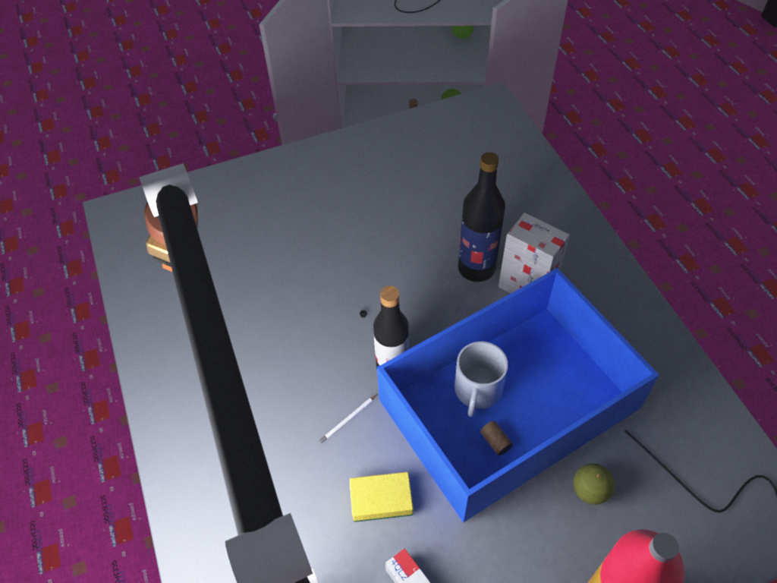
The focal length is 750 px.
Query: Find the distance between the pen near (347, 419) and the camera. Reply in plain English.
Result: It's roughly 1.31 m from the lens.
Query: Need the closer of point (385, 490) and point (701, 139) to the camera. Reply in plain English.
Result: Point (385, 490) is in front.
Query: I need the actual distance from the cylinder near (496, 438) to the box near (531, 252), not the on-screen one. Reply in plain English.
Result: Close to 0.33 m.
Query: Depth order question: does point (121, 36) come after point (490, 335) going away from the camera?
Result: Yes
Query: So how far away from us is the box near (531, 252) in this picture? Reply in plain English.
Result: 1.34 m or so.
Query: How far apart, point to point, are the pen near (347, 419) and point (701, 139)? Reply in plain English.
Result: I'd say 2.07 m.
